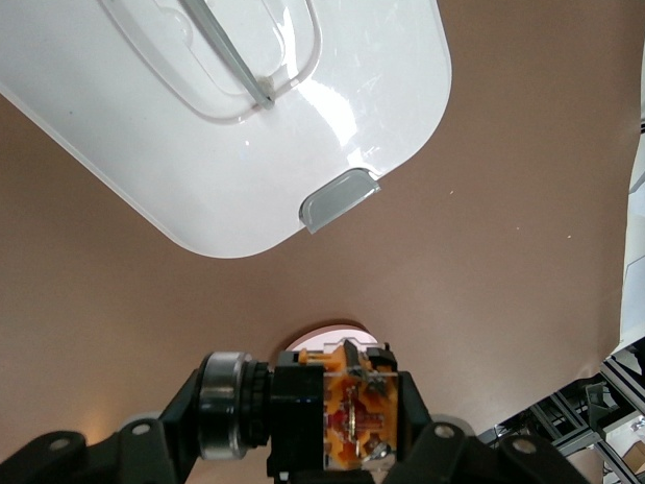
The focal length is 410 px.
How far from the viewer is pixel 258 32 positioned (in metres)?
0.230

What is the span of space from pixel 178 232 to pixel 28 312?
1.004 ft

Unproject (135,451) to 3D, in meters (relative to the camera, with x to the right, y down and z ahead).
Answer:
(-0.047, 0.053, 0.101)

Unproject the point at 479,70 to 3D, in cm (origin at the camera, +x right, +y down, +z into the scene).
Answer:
(17.7, -19.3, 45.2)

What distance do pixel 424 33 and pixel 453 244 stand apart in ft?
1.320

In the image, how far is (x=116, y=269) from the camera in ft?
1.519

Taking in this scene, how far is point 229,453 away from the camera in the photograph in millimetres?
128

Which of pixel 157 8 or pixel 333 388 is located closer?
pixel 333 388

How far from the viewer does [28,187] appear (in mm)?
384

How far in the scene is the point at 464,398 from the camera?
0.935m

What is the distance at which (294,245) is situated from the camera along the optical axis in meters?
0.520

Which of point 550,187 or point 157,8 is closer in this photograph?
point 157,8

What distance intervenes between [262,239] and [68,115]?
145mm

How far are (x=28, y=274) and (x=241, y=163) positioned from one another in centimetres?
32.2

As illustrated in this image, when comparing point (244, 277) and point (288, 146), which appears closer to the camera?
point (288, 146)

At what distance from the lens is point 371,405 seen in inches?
5.13

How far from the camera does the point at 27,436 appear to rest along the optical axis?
1.900 ft

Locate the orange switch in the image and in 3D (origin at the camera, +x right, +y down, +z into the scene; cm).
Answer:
[329,416], at (0.2, 5.7, 13.1)
